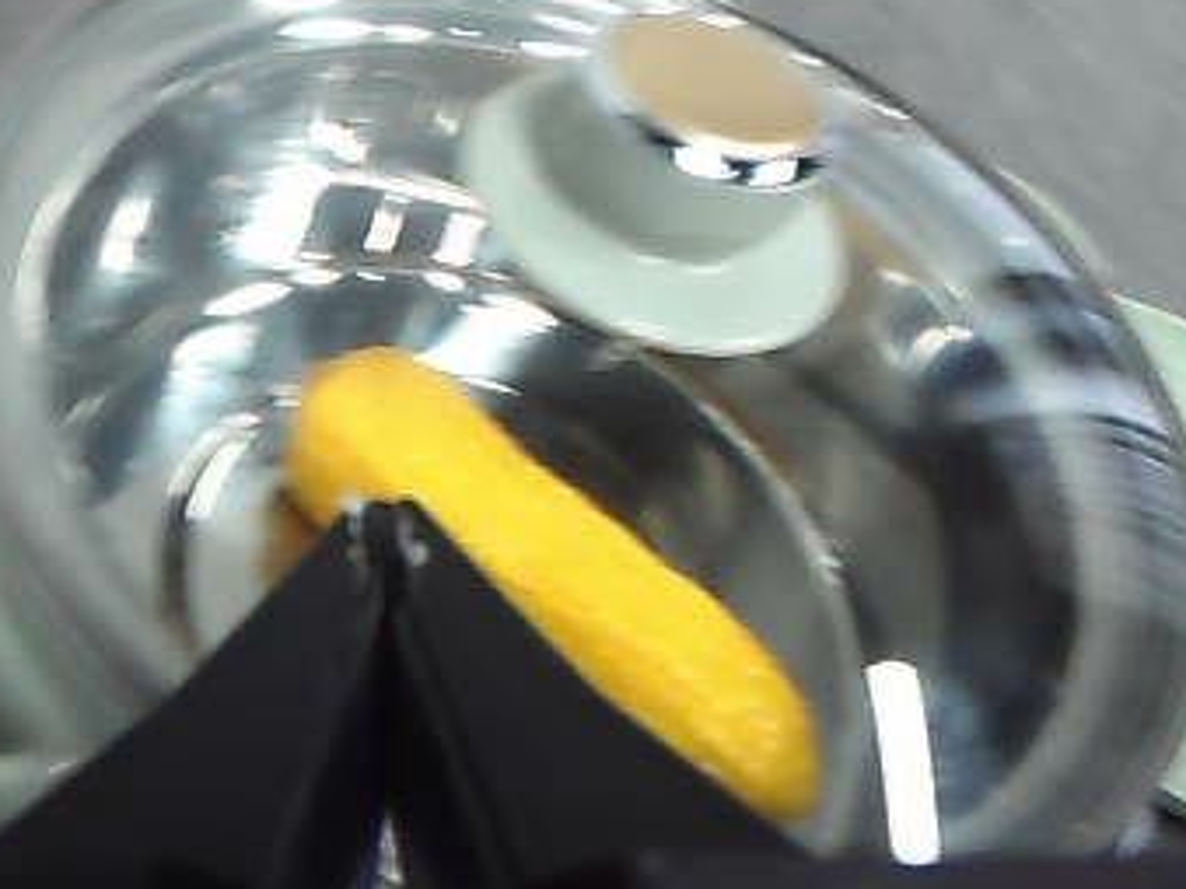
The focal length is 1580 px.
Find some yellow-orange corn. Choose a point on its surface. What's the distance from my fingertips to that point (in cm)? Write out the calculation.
Where the fingertips would meet: pixel (381, 553), depth ≈ 13.3 cm
Yellow-orange corn: pixel (551, 565), depth ≈ 32.1 cm
Ahead = object depth − fingertip depth = 32.1 − 13.3 = 18.8 cm
Right of the fingertips ≈ 3.4 cm
Down from the fingertips ≈ 4.0 cm
Distance = √(ahead² + right² + down²) = √(18.8² + 3.4² + 4.0²) = 19.5 cm
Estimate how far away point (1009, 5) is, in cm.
73.7
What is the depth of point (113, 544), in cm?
23.8
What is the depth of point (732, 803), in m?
0.085
